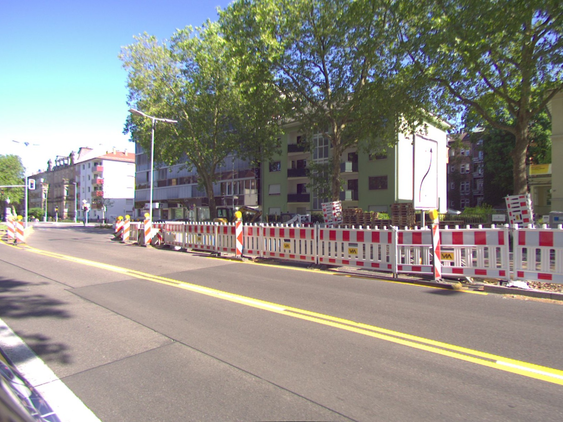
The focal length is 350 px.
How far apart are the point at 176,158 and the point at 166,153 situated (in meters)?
1.35

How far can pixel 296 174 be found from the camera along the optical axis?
129 feet

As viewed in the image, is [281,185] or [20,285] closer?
[20,285]

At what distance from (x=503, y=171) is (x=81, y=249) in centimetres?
6698

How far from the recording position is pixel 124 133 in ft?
129

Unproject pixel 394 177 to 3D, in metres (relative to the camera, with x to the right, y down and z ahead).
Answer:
(10.36, -2.98, 31.74)

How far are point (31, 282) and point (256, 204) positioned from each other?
36211 mm

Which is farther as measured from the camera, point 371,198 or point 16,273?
point 371,198

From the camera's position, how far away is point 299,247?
79.1 ft

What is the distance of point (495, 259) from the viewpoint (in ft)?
51.9

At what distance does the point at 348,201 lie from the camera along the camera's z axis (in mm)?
34794

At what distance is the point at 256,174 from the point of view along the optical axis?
44120 mm

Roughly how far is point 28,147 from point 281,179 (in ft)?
86.8

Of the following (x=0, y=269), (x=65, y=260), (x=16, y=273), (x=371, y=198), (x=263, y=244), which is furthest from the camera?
(x=371, y=198)

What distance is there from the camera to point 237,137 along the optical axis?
31.8 m

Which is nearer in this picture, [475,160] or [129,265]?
[129,265]

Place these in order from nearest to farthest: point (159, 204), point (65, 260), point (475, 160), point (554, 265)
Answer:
point (65, 260), point (554, 265), point (159, 204), point (475, 160)

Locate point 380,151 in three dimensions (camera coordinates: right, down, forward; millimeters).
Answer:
(7914, -4666, 27652)

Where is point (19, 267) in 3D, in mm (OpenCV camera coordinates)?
(-7424, 1571, 10334)

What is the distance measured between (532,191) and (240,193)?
4645 centimetres

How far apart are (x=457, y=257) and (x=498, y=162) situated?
5047 cm

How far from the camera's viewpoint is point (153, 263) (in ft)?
35.0

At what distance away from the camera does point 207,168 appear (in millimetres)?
40725
